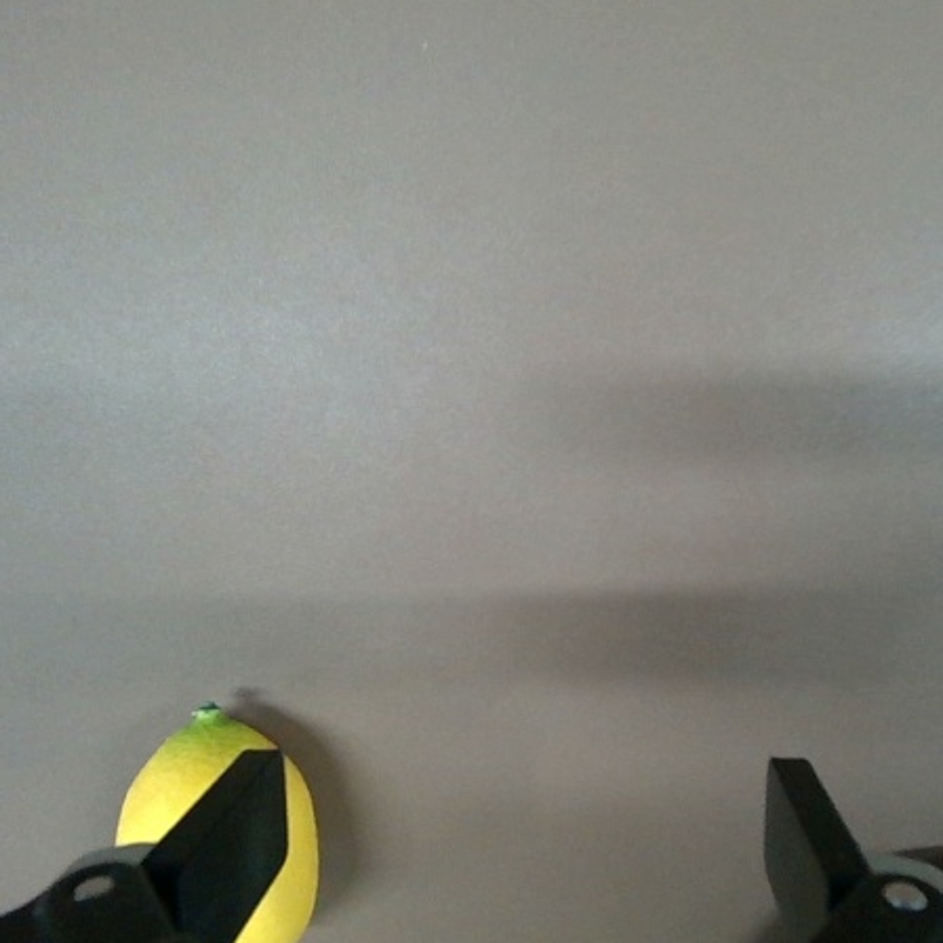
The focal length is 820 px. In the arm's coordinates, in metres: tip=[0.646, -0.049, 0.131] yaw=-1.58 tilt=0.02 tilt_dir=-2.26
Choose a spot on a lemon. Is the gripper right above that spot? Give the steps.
Lemon: at (201, 752)
Going straight down, the gripper lands at: (545, 622)
Error right in the picture ≈ -0.113 m
Error up in the picture ≈ -0.031 m
Picture right, in the arm's axes = (cos(yaw), sin(yaw)) = (cos(-1.58), sin(-1.58)) = (-0.009, -1.000)
Picture up, in the arm's axes = (-sin(yaw), cos(yaw)) = (1.000, -0.009)
Move = error right × picture right + error up × picture up = -0.113 × (-0.009, -1.000) + (-0.031) × (1.000, -0.009) = (-0.030, 0.113) m
Goal = tip + move = (0.646, -0.049) + (-0.030, 0.113) = (0.616, 0.064) m
Length of the move = √((-0.030)² + 0.113²) = 0.117 m
Lined up (within 0.02 m)? 0.117 ≥ 0.02, so no
